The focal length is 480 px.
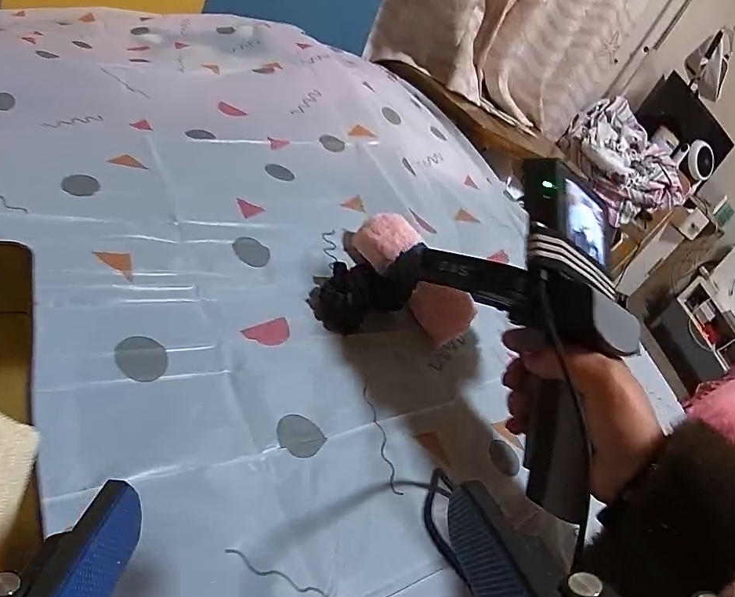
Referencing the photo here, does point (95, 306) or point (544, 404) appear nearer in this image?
point (95, 306)

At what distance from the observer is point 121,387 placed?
0.223m

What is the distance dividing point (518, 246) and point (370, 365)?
361 millimetres

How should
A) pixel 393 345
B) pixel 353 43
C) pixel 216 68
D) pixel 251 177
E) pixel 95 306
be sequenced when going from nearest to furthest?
pixel 95 306, pixel 393 345, pixel 251 177, pixel 216 68, pixel 353 43

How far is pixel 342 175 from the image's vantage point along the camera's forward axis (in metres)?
0.510

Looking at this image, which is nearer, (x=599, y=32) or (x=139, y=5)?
(x=139, y=5)

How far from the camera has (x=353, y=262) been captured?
1.367 ft

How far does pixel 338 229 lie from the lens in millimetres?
435

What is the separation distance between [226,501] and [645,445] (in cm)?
23.7

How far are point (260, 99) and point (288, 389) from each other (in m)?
0.414

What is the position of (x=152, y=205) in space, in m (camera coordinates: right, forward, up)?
(-0.161, 0.337, 0.074)

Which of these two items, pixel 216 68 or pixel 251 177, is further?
pixel 216 68

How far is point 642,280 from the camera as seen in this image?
2.287m

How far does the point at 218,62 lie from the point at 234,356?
503mm

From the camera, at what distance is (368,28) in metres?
0.963

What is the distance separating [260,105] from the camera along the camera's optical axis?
1.781 feet

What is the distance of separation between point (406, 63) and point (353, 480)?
1144mm

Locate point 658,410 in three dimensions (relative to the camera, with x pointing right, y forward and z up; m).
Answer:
(0.405, 0.560, -0.136)

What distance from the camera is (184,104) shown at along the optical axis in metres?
0.493

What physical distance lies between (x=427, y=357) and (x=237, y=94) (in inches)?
15.84

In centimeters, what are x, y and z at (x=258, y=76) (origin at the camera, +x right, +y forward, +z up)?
(-13.3, 58.2, 30.0)

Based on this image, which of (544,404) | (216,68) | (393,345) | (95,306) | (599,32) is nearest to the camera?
(95,306)

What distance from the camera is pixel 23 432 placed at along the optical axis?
0.401 ft
